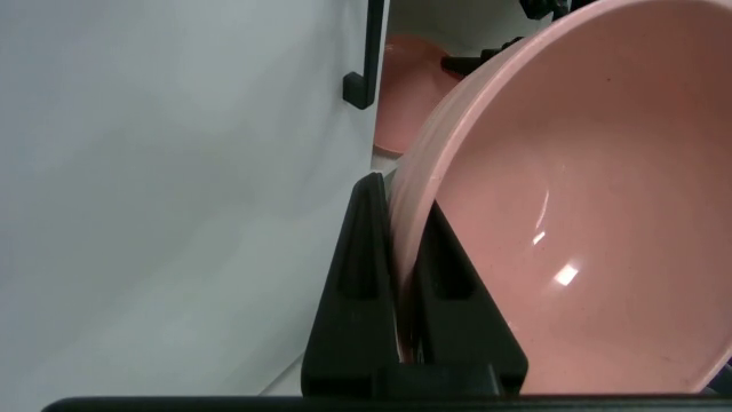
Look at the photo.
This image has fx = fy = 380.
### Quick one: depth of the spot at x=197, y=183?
~8.5 inches.

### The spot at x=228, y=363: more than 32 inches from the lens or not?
No.

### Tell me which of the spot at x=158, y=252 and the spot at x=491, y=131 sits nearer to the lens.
The spot at x=491, y=131.

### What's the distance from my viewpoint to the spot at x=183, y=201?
~8.4 inches.

